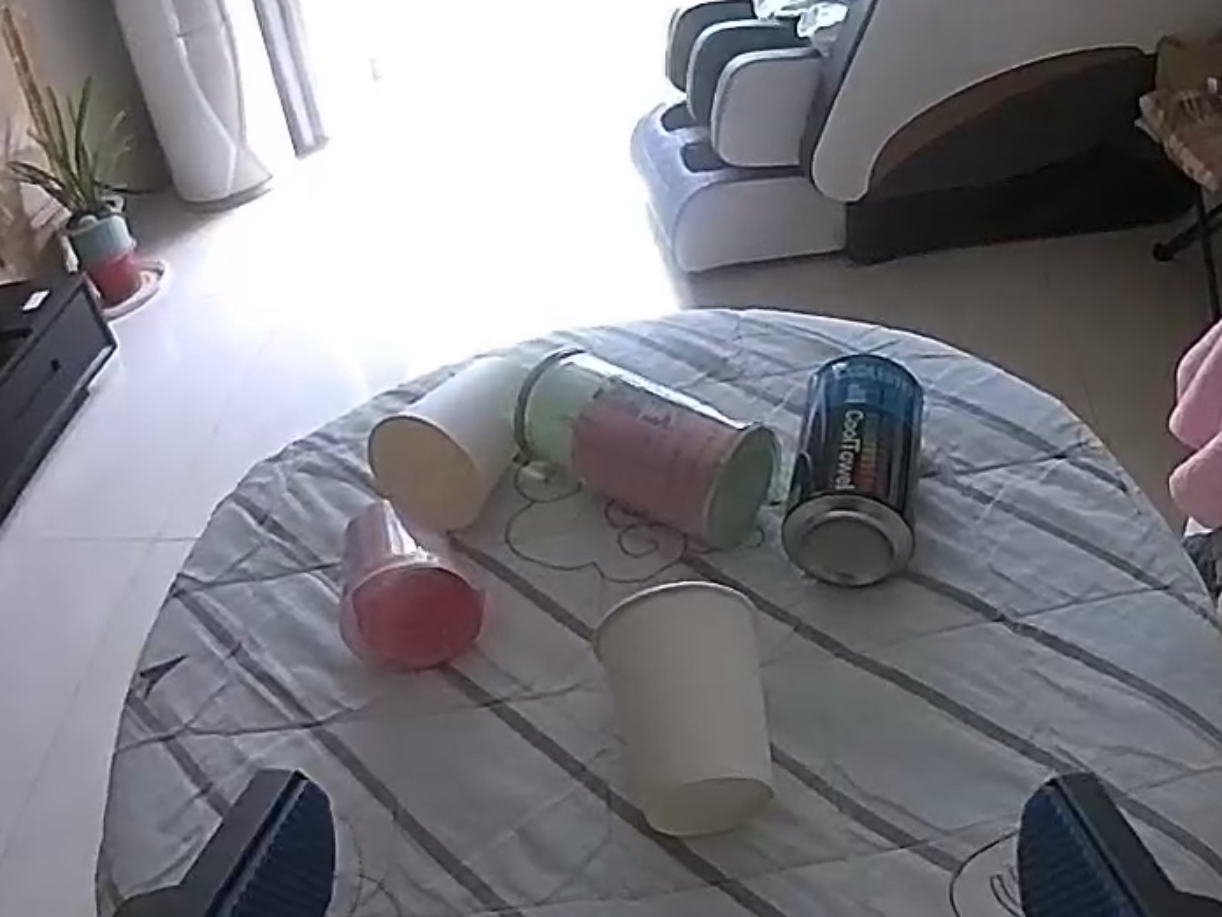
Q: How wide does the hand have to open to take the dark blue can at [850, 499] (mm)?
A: 57 mm
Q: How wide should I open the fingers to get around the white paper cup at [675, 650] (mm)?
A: 60 mm
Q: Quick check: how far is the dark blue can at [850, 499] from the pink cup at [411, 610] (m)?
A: 0.213 m
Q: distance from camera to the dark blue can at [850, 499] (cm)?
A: 50.0 cm
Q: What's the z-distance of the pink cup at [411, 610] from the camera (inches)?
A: 19.8 in
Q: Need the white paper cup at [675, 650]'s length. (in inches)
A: 4.1 in
